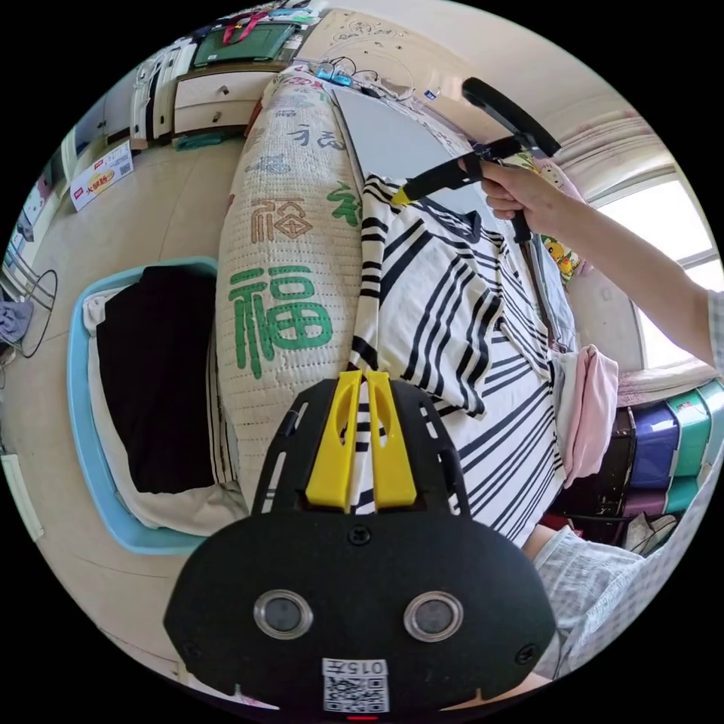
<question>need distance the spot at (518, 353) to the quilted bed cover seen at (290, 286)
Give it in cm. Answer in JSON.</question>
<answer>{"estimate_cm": 49.9}</answer>
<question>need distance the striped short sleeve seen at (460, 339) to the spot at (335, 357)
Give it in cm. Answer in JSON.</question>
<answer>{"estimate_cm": 21.1}</answer>
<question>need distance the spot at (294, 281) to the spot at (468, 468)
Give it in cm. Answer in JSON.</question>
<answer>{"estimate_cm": 34.8}</answer>
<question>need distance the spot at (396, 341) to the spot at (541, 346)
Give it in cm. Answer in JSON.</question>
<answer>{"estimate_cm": 55.3}</answer>
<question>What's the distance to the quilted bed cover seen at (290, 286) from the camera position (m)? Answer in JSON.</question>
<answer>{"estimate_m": 0.228}</answer>
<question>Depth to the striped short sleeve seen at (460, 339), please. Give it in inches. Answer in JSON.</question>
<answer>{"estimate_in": 12.7}</answer>
